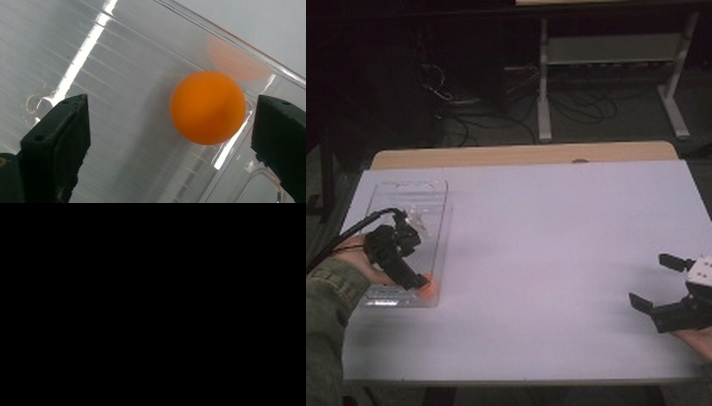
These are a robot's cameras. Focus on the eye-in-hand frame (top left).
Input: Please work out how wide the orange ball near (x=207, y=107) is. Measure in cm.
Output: about 4.0cm
